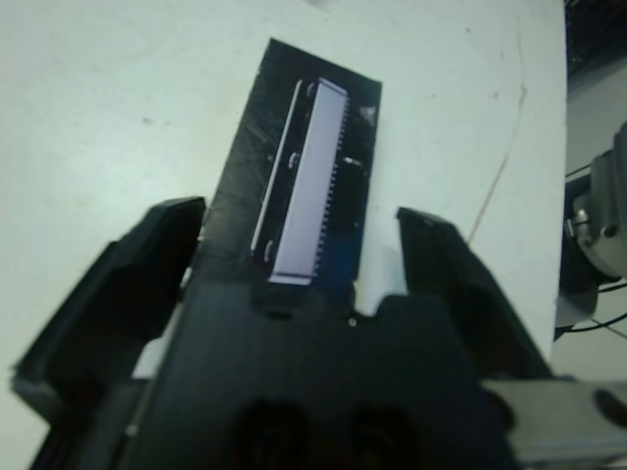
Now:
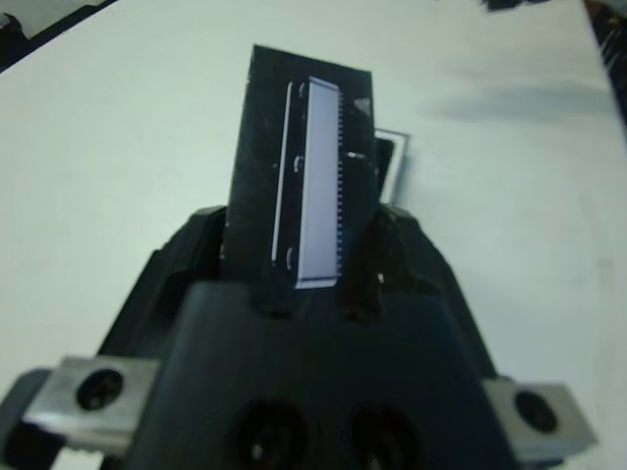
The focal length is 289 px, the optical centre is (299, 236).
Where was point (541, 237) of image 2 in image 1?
[481, 54]
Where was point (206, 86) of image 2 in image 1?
out of view
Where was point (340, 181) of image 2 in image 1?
moved
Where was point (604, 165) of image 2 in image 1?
[548, 26]
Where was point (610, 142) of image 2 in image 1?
[556, 13]
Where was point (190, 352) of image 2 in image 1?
on the gripper
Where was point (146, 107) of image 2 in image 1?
out of view
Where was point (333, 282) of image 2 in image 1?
moved
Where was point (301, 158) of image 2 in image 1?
moved
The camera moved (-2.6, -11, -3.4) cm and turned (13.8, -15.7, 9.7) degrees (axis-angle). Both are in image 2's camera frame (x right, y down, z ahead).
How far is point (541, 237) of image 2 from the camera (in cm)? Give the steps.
In image 1: (481, 54)
Lens distortion: small
With the camera's turn undone = (481, 54) rotated by (-13.8, 15.7, -9.7) degrees = (545, 78)
Disparity in y = 78 - 237 = -159 px
Pixels from centre = 78 - 236 = -158 px
Depth = (focal length × move down - pixels from centre × move ahead) / disparity = (289 × (-11) - (-158) × (-3.4)) / (-159) = (-3179 - 537.2) / (-159) = -3716.2 / (-159) = 23.4 cm
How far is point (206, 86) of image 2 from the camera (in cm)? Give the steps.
In image 1: out of view, so can't triangulate
Depth by eye ≈ 39.6 cm
